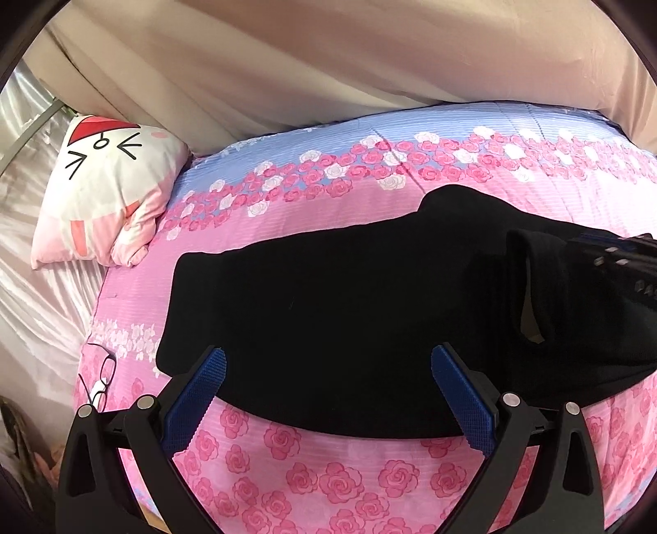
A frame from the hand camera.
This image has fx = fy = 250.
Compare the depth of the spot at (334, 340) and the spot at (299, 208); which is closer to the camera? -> The spot at (334, 340)
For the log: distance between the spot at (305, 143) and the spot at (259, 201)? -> 14.9 cm
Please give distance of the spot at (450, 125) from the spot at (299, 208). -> 28.4 cm
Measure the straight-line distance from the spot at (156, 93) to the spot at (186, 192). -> 23.8 cm
